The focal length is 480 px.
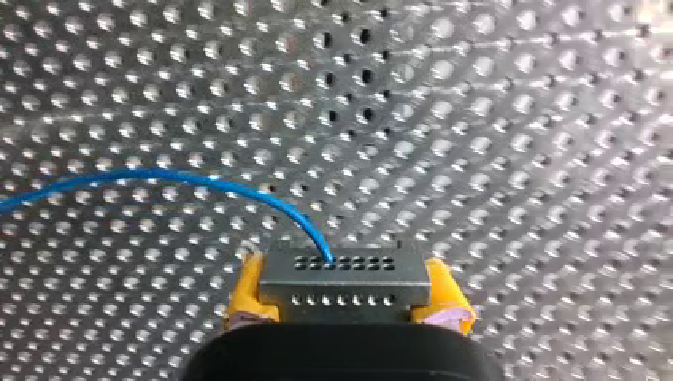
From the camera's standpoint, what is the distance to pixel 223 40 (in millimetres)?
257

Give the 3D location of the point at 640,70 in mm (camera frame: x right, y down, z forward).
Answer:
(144, -64, 229)

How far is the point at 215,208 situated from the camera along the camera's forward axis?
0.949ft

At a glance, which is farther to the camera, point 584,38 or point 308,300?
point 584,38

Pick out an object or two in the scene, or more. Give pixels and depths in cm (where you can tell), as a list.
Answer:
- connector (342, 275): 11.4 cm
- blue cable (199, 181)

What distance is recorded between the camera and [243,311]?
0.370ft

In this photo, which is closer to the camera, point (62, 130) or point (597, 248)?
point (597, 248)

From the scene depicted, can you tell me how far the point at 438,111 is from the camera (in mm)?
250

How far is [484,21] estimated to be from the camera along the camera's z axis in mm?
233

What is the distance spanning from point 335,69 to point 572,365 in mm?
220

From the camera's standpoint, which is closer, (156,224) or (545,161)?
(545,161)

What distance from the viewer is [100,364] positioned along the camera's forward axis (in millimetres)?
342

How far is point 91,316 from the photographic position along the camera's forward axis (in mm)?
330

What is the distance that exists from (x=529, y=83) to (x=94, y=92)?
24.0cm

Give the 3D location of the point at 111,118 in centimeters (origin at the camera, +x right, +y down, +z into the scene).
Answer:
(-13.3, -5.0, 28.2)

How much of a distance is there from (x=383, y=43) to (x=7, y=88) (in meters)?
0.226

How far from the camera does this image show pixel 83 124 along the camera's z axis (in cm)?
28.6

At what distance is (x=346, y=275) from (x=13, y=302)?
32.5cm
